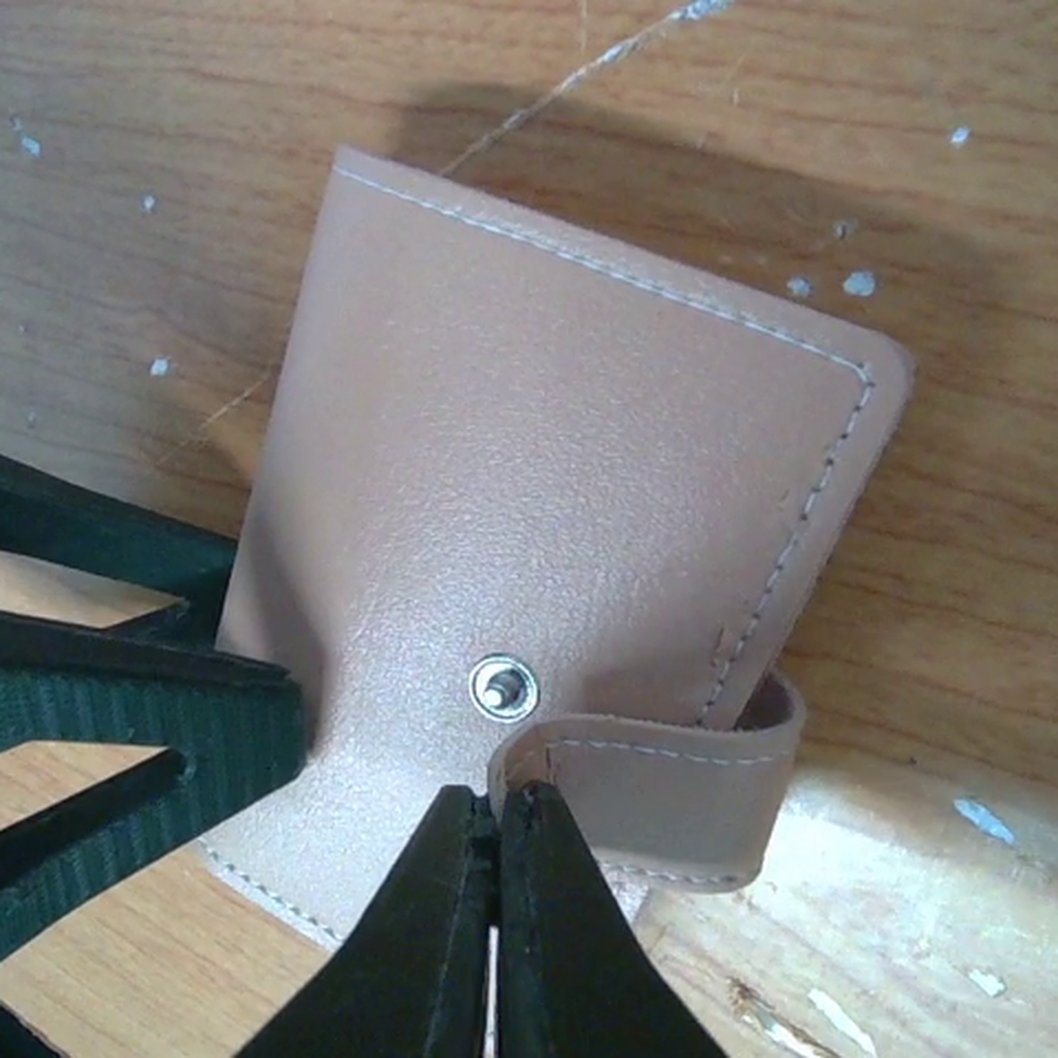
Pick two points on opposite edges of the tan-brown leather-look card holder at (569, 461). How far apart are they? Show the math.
True size ≈ 7.5 cm
Opposite edges: (247, 518), (791, 685)
Size in pixels = √((791 − 247)² + (685 − 518)²) = 569 px
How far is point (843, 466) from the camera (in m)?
0.089
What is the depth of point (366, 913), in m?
0.065
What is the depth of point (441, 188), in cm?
10.2
